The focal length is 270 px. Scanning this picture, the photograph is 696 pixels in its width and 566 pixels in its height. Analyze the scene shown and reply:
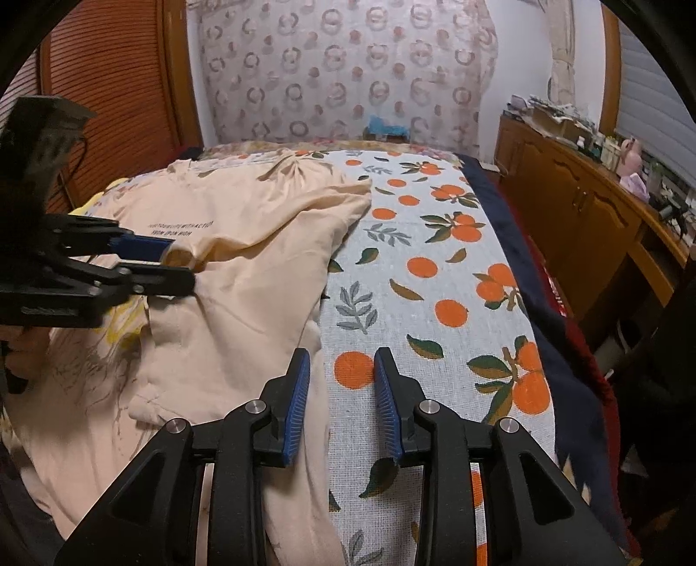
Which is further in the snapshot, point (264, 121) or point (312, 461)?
point (264, 121)

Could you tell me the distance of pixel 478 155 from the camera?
1747 mm

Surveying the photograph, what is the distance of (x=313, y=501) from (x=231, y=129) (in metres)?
2.476

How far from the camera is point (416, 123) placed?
1688mm

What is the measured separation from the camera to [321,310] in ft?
0.506

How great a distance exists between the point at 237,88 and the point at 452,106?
1676mm

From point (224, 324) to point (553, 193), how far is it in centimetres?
158.8

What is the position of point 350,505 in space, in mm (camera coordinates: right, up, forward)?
(4, -87, 82)

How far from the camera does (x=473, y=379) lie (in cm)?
11.9

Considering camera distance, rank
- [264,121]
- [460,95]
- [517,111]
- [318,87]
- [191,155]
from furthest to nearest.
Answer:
[264,121] > [318,87] > [460,95] > [517,111] > [191,155]

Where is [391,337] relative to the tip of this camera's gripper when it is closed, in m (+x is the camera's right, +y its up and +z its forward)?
(0.026, 0.010, 0.010)

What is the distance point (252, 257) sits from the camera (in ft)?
0.570

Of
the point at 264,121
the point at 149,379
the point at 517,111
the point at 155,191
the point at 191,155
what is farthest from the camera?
the point at 264,121

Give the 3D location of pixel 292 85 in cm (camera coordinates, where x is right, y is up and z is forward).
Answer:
(-36.7, 154.5, 158.2)

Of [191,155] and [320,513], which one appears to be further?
[191,155]

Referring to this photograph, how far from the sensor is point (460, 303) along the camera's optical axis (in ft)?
0.504

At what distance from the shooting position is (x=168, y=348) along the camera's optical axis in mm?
124

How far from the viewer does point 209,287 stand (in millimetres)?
146

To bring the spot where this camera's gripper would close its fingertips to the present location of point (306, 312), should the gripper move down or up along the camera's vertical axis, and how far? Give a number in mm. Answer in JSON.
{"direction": "up", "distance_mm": 24}

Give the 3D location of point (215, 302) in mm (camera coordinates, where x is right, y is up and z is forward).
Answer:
(-70, -8, 138)

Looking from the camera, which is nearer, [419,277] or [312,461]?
[312,461]

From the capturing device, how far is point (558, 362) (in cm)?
36.8

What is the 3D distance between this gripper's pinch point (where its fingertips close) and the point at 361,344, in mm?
15

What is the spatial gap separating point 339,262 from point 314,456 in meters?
0.124

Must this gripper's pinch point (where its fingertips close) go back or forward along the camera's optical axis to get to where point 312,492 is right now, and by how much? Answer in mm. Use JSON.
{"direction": "back", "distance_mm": 45}

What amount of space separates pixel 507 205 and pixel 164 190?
1017 mm

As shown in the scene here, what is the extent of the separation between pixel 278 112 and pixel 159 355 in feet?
7.234
